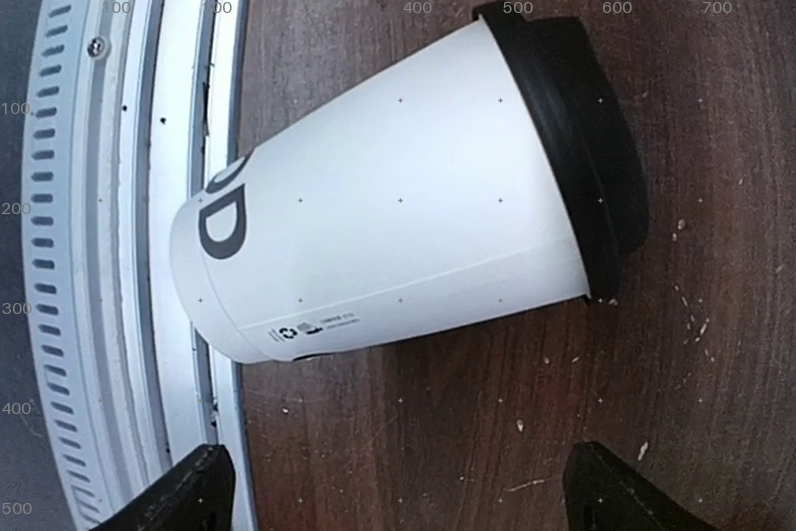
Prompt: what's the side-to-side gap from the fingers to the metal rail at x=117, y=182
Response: 12.5 cm left.

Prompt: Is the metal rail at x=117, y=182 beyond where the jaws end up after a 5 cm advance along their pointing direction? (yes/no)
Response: Yes.

